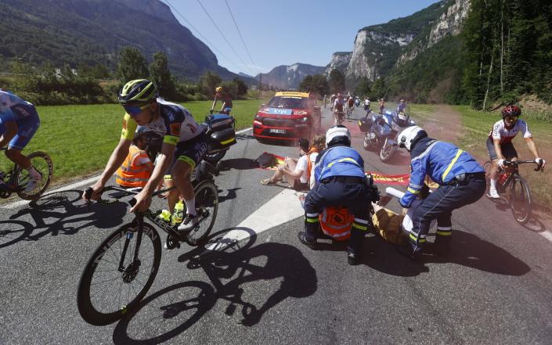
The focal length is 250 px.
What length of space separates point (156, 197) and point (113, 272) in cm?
236

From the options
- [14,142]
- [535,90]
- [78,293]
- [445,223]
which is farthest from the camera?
[535,90]

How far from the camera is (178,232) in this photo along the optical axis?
120 inches

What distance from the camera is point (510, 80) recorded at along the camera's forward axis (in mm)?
32312

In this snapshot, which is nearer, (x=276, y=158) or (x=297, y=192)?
(x=297, y=192)

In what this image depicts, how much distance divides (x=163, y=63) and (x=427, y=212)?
48476 millimetres

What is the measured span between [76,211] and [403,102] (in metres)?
12.9

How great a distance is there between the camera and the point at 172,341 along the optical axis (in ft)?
7.04

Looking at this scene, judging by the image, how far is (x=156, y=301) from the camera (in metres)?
2.55

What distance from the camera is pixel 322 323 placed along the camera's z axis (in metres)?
2.37

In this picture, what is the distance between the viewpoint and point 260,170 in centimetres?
699

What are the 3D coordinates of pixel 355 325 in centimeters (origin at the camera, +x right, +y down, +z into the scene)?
(74, 143, 235)

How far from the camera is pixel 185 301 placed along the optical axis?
254 cm

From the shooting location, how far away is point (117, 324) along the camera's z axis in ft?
7.59

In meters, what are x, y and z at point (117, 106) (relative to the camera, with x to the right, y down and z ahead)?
(-15.96, -6.68, 25.34)

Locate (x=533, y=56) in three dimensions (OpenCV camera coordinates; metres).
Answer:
(31.61, -14.22, 30.97)

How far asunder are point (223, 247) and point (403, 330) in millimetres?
2270

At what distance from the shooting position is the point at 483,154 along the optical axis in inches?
378

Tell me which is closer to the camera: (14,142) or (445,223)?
(445,223)

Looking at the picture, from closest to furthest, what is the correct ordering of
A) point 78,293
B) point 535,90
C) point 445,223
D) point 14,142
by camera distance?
1. point 78,293
2. point 445,223
3. point 14,142
4. point 535,90

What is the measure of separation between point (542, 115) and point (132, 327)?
112ft

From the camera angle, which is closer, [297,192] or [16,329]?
[16,329]

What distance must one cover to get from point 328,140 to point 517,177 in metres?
4.07
